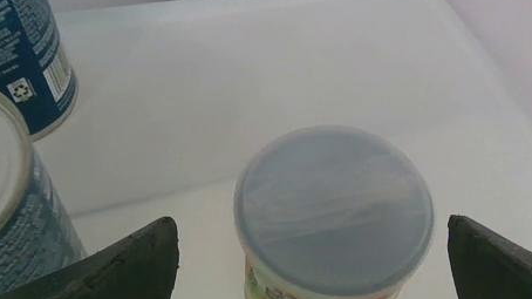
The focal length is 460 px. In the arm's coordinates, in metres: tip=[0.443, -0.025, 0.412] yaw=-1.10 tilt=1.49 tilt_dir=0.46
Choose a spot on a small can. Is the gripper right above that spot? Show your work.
Small can: at (8, 235)
Spot straight below the gripper: (307, 243)
Offset right in the picture ≈ -0.089 m
Offset up in the picture ≈ -0.010 m
Picture right, in the arm's axes = (cos(yaw), sin(yaw)) = (cos(-1.10), sin(-1.10)) = (0.454, -0.891)
Picture up, in the arm's axes = (-sin(yaw), cos(yaw)) = (0.891, 0.454)
Move = offset right × picture right + offset up × picture up = -0.089 × (0.454, -0.891) + (-0.010) × (0.891, 0.454) = (-0.049, 0.075) m
New position = tip + move = (0.443, -0.025) + (-0.049, 0.075) = (0.394, 0.050) m
Length of the move = √((-0.049)² + 0.075²) = 0.090 m
Lined up (within 0.02 m)? 0.090 ≥ 0.02, so no
